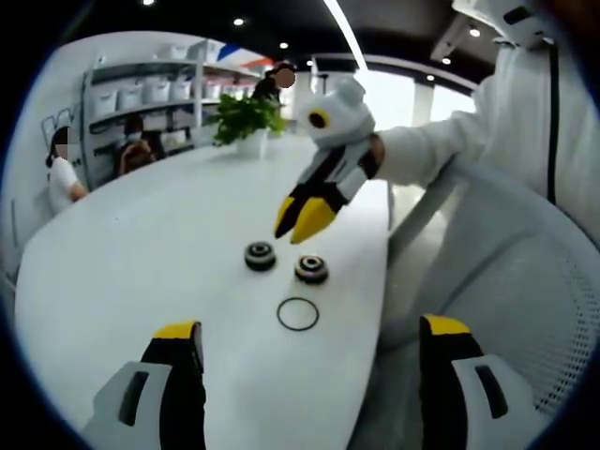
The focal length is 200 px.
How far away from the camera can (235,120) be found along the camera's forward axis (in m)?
0.691

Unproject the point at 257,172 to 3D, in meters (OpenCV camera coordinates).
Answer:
(-0.158, -0.184, 0.611)

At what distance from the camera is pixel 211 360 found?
0.138m

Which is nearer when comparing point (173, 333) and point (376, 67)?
point (173, 333)

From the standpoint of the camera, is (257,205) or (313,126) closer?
(313,126)

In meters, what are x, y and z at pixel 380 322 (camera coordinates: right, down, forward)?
(0.079, 0.100, 0.189)

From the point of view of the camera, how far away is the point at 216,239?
0.297 metres

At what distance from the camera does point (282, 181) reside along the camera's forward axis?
54.5cm

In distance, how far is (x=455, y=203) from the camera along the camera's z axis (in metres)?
0.220

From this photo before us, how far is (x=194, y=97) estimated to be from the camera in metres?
1.717

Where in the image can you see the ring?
(297, 314)

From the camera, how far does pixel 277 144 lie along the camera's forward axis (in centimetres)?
118.3

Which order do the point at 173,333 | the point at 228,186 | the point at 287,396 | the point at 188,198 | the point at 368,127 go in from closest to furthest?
the point at 173,333 → the point at 287,396 → the point at 368,127 → the point at 188,198 → the point at 228,186

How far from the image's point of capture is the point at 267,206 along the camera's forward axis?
40.6cm

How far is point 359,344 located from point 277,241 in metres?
0.193

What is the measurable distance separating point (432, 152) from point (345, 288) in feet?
0.772

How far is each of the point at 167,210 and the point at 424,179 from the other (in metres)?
0.517

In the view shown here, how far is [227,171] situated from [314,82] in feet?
5.655
